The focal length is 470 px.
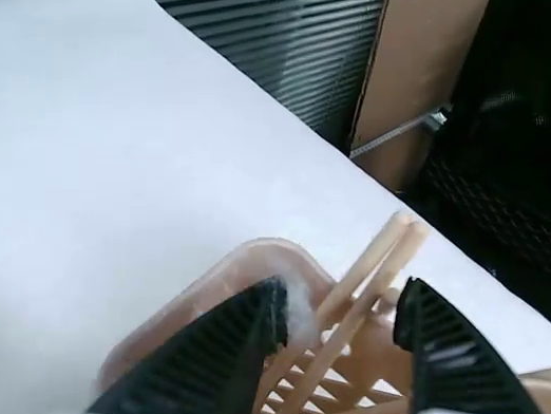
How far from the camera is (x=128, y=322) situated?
11.55 inches

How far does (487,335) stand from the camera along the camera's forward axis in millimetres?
341

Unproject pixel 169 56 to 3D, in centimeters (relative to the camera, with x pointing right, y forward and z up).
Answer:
(-10.6, 48.8, 15.1)

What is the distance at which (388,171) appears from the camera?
1291 millimetres

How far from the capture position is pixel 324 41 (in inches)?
39.38

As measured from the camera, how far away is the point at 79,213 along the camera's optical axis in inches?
13.38

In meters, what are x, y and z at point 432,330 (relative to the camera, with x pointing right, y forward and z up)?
(0.036, 0.107, -0.028)

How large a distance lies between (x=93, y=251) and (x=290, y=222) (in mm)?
142

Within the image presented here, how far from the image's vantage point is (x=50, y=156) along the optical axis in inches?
14.54

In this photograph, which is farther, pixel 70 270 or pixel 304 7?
pixel 304 7

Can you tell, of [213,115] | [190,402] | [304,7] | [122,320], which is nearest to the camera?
[190,402]

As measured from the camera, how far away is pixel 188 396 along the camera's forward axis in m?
0.088

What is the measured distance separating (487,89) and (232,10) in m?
0.439

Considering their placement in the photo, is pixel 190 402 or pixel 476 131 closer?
pixel 190 402

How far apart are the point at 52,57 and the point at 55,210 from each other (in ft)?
0.602

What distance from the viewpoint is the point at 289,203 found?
38.6 cm

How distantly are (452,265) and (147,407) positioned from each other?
0.339 m
